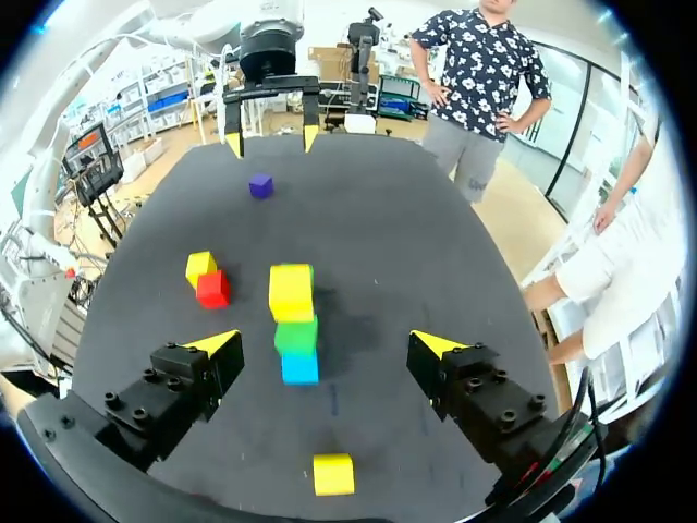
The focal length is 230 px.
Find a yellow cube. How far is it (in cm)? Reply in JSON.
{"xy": [202, 264], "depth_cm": 24.0}
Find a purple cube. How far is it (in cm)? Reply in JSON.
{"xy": [263, 182], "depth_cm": 35.7}
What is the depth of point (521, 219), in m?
1.636
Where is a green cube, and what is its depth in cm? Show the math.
Pixel: (296, 338)
Edges: (274, 336), (316, 336)
Size in pixels = 316 − 274 = 42 px
Real size ≈ 3.2 cm
Distance = focal length × real size ÷ size in pixels = 230 × 3.2 ÷ 42 = 17.5 cm
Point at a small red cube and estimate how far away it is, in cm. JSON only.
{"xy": [214, 288], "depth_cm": 22.1}
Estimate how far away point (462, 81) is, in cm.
60.5
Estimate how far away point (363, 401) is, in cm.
18.2
